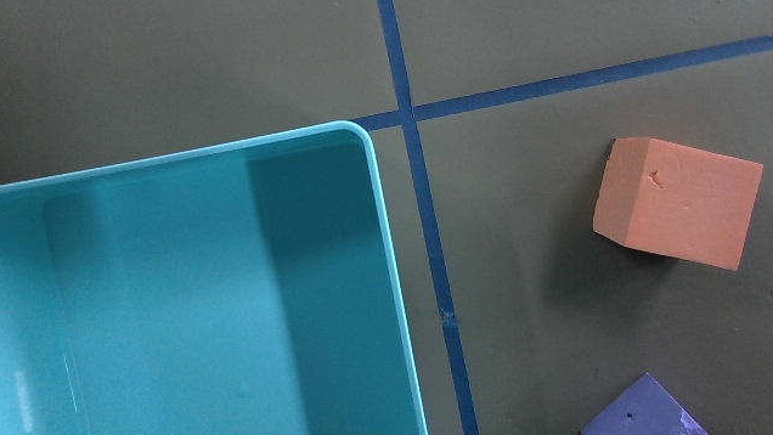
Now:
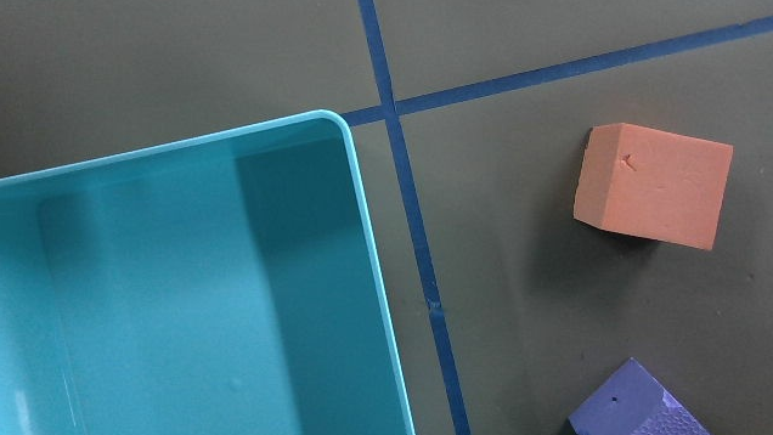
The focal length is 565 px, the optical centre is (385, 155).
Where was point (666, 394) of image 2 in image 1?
[684, 414]
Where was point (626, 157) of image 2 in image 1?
[653, 173]
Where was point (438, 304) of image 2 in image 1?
[451, 314]
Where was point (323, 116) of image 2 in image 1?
[344, 127]
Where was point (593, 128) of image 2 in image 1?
[616, 139]
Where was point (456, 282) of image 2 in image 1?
[470, 292]
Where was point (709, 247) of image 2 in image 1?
[734, 267]
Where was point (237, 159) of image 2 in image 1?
[251, 162]
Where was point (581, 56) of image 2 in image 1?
[606, 65]
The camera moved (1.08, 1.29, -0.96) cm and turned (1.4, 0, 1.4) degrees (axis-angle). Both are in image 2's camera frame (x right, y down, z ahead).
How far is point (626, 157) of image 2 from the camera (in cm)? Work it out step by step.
Same point in image 1: (653, 173)
Lens distortion: small
Corrected for the turn = (653, 173) rotated by (-1.4, 0, -1.4) degrees = (654, 180)
Shift in x = 654 − 626 = 28 px
Pixels from centre = 654 − 385 = 269 px
Depth = (focal length × move right − pixels from centre × move ahead) / shift = (565 × 1.08 − 269 × (-0.96)) / 28 = (610.2 − (-258.24)) / 28 = 868.44 / 28 = 31.0 cm
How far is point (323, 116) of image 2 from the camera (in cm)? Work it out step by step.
Same point in image 1: (344, 127)
Lens distortion: small
Corrected for the turn = (344, 127) rotated by (-1.4, 0, -1.4) degrees = (344, 142)
Shift in y = 142 − 116 = 26 px
Pixels from centre = 142 − 155 = -13 px
Depth = (focal length × move down − pixels from centre × move ahead) / shift = (565 × 1.29 − (-13) × (-0.96)) / 26 = (728.85 − 12.48) / 26 = 716.37 / 26 = 27.6 cm
